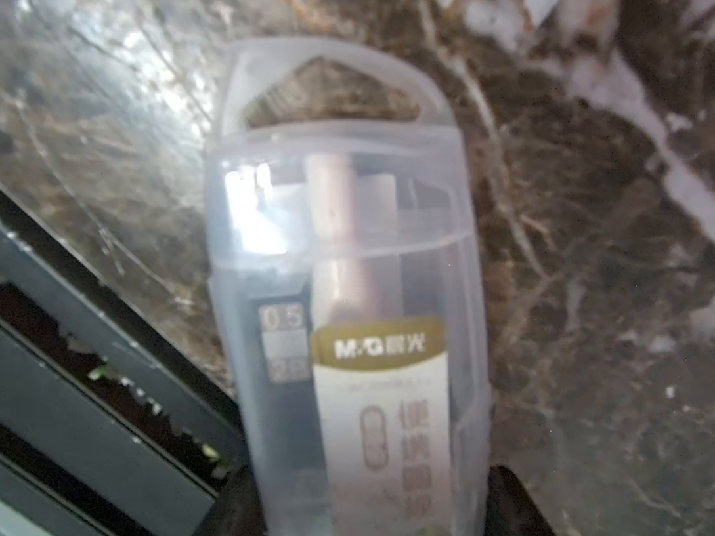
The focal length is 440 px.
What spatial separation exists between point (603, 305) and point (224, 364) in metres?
0.080

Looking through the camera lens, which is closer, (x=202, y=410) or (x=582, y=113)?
(x=582, y=113)

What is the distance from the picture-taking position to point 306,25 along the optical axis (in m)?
0.070

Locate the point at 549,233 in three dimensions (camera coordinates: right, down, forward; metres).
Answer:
(0.037, -0.006, 0.084)

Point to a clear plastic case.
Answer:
(343, 252)

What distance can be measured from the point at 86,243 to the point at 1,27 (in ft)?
0.118

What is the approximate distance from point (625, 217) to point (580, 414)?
4.4 cm

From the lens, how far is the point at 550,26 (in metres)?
0.070

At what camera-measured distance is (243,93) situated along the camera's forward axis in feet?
0.243

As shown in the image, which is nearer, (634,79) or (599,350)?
(634,79)

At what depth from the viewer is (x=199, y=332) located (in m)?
0.093

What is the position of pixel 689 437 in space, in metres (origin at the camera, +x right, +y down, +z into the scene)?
(0.078, 0.037, 0.103)

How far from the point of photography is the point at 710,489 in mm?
109

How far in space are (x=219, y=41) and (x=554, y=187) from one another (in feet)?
0.209

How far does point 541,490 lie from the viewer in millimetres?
110

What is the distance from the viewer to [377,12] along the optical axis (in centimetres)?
6.9

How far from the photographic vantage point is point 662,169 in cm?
7.9
